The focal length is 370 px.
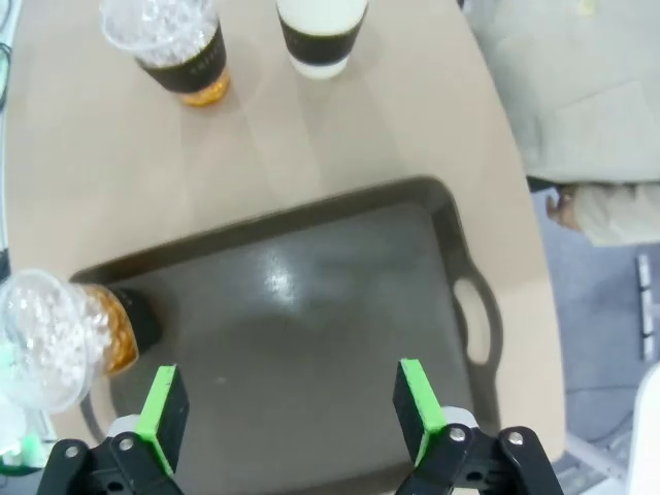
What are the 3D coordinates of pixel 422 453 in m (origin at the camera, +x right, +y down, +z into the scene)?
(0.026, 0.056, 0.095)

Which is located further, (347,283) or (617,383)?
(617,383)

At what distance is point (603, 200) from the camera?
0.400m

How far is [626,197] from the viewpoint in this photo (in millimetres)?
360

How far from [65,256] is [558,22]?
0.583 m

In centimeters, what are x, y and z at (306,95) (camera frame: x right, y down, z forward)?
(-2.4, -16.2, 34.9)

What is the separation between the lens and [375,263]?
34.6cm

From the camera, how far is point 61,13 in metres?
0.334

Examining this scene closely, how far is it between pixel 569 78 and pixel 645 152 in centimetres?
11.4

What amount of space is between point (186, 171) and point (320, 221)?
0.464 feet

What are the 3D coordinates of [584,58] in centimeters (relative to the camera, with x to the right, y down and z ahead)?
(26.2, -20.6, 28.4)

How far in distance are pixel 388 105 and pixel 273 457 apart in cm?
37.3

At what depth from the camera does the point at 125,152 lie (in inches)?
13.32

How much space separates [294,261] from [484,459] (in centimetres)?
27.5

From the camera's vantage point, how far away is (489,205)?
1.171 feet

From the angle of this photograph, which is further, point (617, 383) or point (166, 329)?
point (617, 383)

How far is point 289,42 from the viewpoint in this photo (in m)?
0.293

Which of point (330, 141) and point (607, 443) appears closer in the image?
point (330, 141)

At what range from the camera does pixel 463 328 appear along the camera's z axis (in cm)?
34.7

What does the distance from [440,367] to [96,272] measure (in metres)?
0.349

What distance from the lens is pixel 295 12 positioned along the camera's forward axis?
9.31 inches
